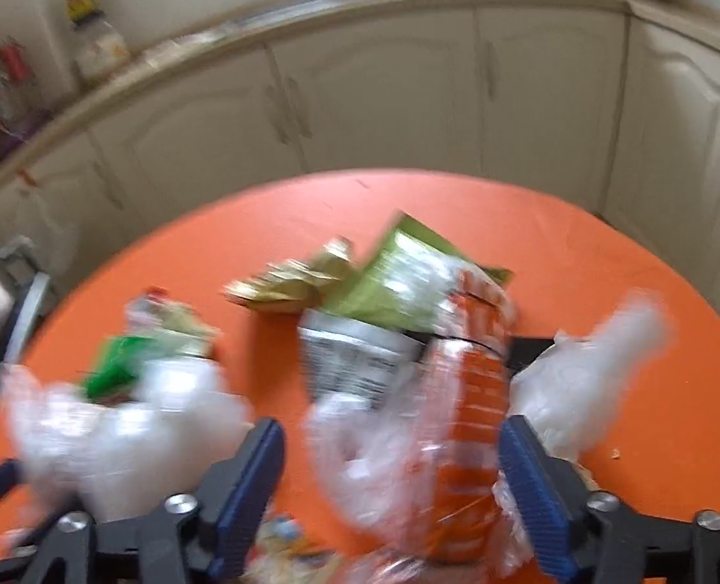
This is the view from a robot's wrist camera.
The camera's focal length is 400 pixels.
**Question:** What is the true 3D distance from the orange-printed bag seen at column 464, row 431 to the spot at column 421, row 205 in cm?
**Answer:** 18.4 centimetres

**Question:** Order the spot at column 369, row 275 and the orange-printed bag seen at column 464, row 431 by distance to the camera: which is closest?
**Answer:** the orange-printed bag seen at column 464, row 431

**Question:** From the camera's point of view, which is nearer: the spot at column 421, row 205 or the spot at column 145, row 520?
**Answer:** the spot at column 145, row 520

**Question:** What's the distance from my viewpoint to the spot at column 299, row 167 in cm?
**Answer:** 85.7 centimetres

**Question:** What's the distance to the spot at column 460, row 339 from the camera position in cm?
**Answer:** 14.3 centimetres

**Question:** Say how far the spot at column 460, row 339 is from the spot at column 299, row 167. [cm]
**Answer:** 79.1 centimetres

